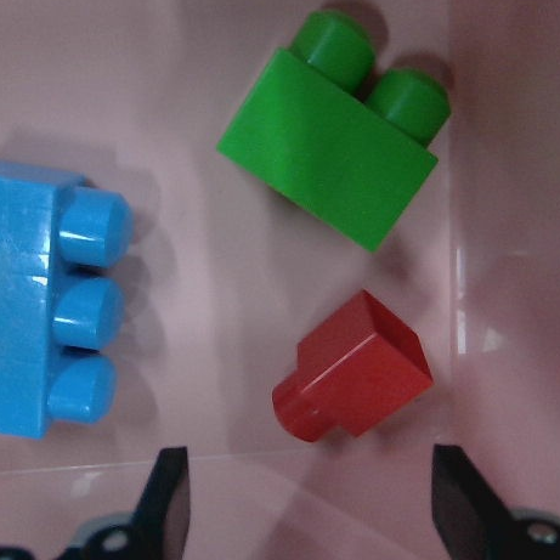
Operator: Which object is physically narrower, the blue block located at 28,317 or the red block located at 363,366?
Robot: the red block
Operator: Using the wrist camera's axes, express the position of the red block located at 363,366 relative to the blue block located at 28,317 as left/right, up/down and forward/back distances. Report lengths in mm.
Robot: right by 115 mm, down by 17 mm and forward by 4 mm
